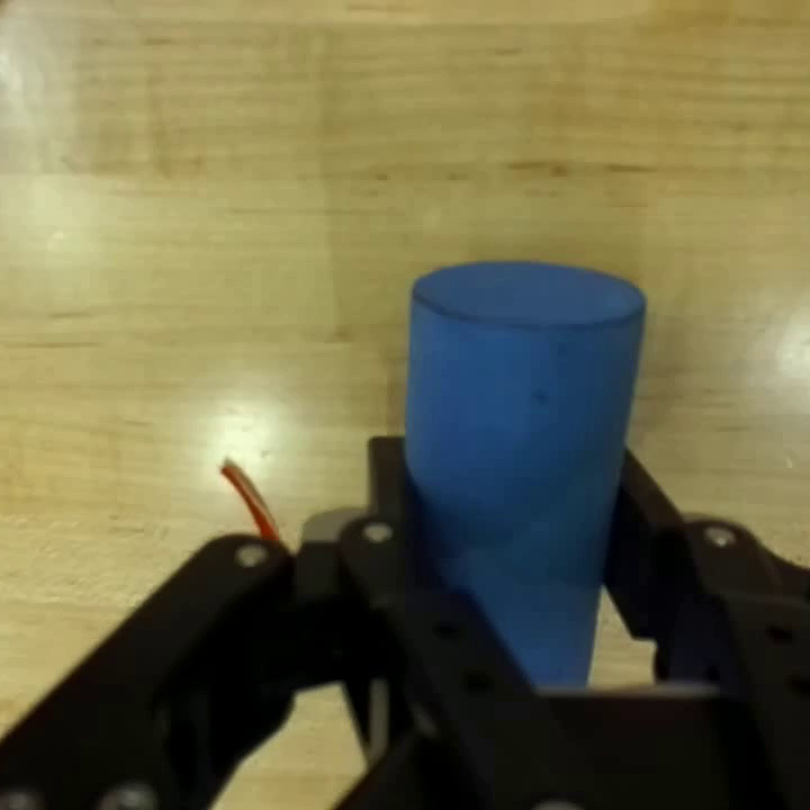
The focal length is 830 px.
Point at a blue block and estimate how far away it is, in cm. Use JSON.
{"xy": [527, 395], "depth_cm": 12.6}
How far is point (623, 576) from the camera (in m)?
0.147
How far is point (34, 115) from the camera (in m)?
0.166
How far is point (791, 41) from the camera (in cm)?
14.8
